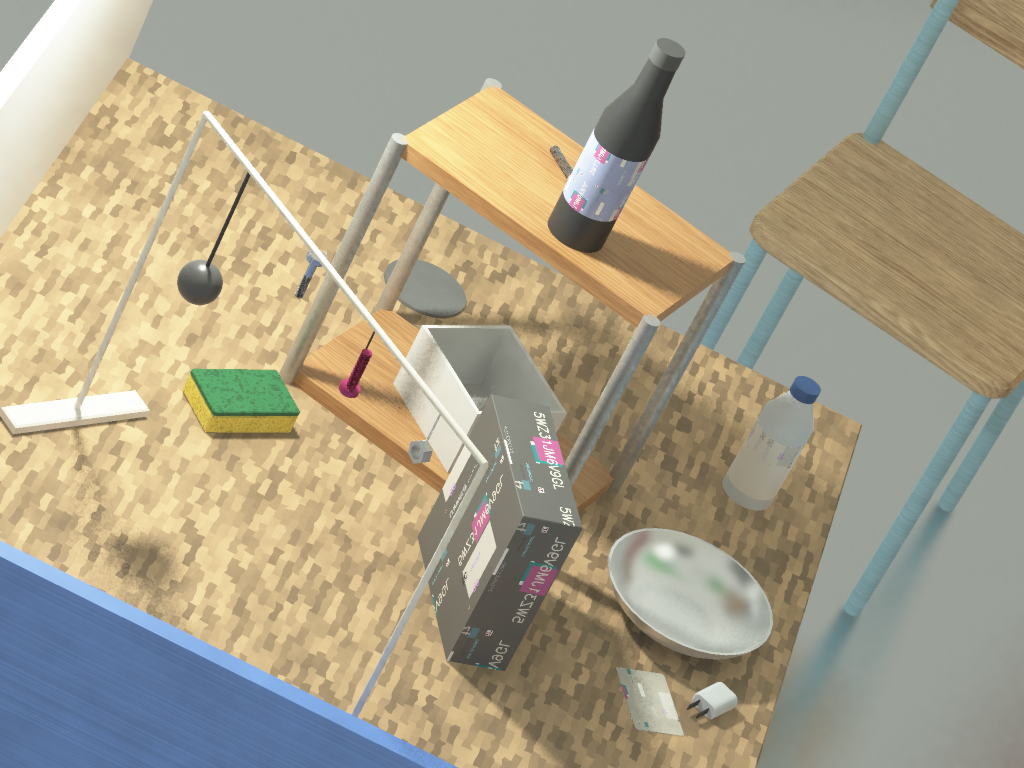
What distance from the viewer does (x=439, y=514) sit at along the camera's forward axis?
401.1 cm

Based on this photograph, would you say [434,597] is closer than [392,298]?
Yes

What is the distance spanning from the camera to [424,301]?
4370 millimetres

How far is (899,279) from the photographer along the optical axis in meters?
5.786

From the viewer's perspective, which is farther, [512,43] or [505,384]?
[512,43]

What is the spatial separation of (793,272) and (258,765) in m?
2.731

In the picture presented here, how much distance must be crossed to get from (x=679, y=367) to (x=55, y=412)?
0.644m

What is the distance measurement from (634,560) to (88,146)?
752 millimetres

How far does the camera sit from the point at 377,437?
13.580 ft

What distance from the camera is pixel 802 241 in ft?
18.897

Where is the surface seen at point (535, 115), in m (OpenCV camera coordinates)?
(0.024, -0.272, 4.130)

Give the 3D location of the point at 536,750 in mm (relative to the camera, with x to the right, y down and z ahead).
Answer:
(23, 349, 3874)

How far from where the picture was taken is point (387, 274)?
4381mm

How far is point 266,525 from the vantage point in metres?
3.973

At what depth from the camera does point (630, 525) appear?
4213mm

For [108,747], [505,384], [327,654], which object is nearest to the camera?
[108,747]

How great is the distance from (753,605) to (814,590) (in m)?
1.809
